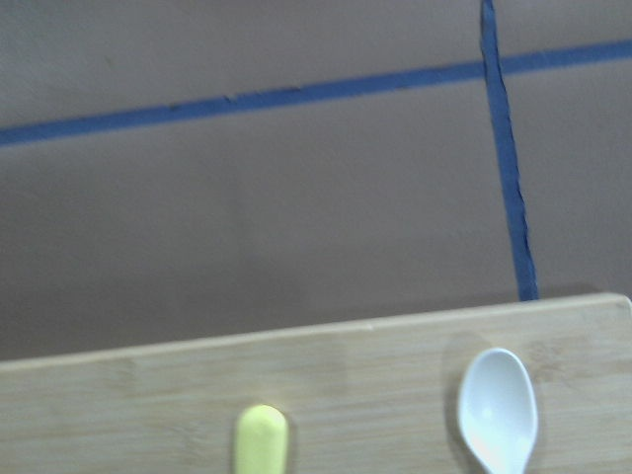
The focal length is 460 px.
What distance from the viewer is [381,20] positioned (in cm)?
23.7

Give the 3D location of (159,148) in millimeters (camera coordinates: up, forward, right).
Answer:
(47, 237, -81)

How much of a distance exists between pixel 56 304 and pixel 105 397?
57mm

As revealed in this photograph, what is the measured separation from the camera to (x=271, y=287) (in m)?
0.231

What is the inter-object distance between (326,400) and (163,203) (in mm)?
126

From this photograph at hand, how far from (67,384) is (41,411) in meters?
0.017

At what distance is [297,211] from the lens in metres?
0.233

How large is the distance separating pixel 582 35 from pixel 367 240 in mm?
152

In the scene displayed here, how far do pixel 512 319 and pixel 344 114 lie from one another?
0.420 ft

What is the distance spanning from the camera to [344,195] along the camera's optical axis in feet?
0.764

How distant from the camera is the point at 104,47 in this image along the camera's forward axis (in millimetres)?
241

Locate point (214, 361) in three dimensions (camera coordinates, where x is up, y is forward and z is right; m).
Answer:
(-0.056, 0.212, -0.047)

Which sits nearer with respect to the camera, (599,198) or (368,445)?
(368,445)

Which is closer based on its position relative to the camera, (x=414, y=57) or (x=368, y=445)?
(x=368, y=445)

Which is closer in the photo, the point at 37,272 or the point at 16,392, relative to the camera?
the point at 16,392

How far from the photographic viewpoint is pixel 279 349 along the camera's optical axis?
21.1 centimetres

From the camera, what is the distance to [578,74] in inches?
9.13

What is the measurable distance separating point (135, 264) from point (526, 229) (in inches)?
7.77

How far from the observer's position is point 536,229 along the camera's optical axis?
0.749 ft

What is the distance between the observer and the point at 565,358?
20.7 cm

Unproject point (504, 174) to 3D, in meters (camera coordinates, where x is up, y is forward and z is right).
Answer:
(0.033, 0.231, 0.094)
